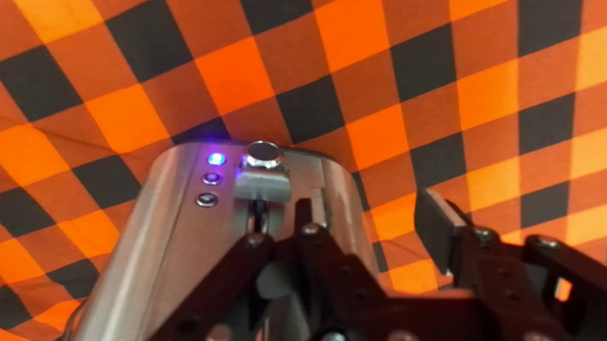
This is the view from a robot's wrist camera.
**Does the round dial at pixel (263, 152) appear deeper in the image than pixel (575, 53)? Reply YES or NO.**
NO

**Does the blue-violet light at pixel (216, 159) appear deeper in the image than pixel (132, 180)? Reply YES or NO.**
NO

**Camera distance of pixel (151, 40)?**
It's about 21.6 cm away.

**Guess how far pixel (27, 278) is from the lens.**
Approximately 31.1 cm.

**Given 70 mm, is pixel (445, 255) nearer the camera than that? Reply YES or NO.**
NO

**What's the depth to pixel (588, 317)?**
Maybe 10.0 cm.

